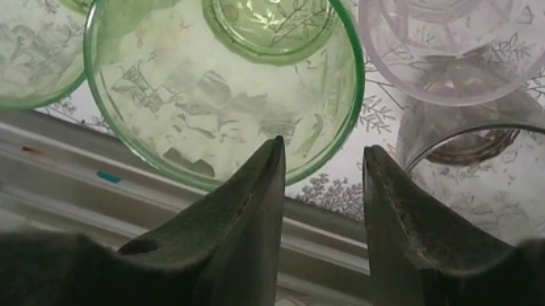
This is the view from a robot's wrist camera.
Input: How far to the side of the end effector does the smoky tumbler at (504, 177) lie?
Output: For the fingers to line up with the smoky tumbler at (504, 177), the hand should shift 8.9 cm to the right.
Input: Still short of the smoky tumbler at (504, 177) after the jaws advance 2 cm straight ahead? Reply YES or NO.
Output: YES.
